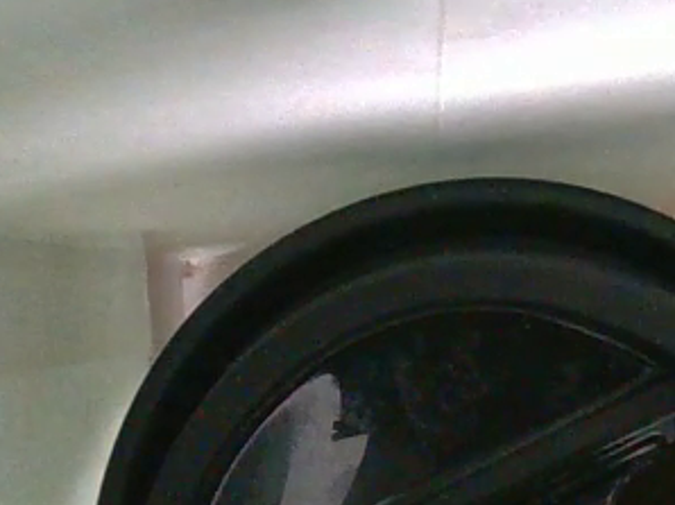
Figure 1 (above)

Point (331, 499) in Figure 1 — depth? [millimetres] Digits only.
84
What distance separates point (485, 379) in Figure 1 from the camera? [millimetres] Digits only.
83
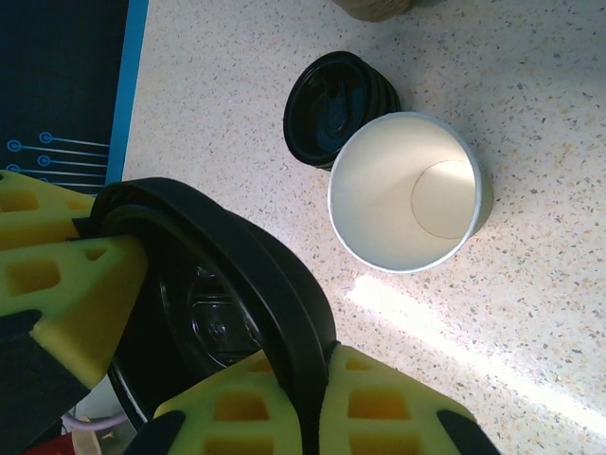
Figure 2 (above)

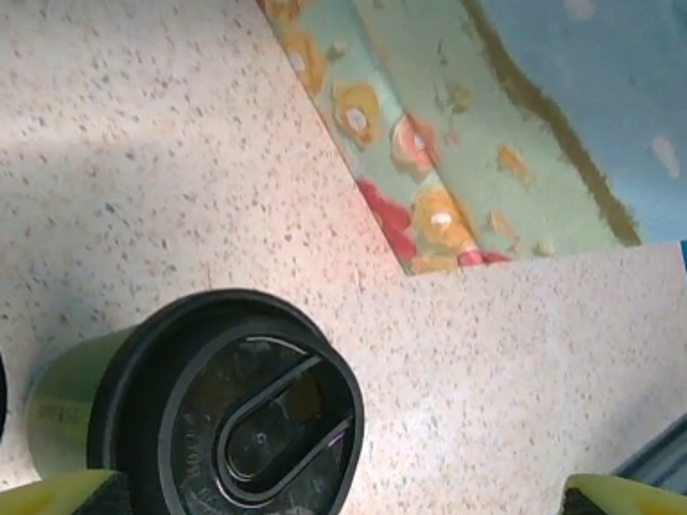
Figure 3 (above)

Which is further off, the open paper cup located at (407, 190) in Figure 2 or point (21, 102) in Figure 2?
point (21, 102) in Figure 2
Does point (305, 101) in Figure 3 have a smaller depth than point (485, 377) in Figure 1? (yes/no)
No.
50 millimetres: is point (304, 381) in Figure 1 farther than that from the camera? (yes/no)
Yes.
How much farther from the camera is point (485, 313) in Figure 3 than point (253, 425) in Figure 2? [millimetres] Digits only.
411
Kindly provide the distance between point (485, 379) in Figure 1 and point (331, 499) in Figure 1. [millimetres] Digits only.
18
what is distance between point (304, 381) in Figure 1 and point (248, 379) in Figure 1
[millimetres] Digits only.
5
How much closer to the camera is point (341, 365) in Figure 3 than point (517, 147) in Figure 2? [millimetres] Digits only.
46
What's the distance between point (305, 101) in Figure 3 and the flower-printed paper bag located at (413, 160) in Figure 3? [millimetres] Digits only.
70
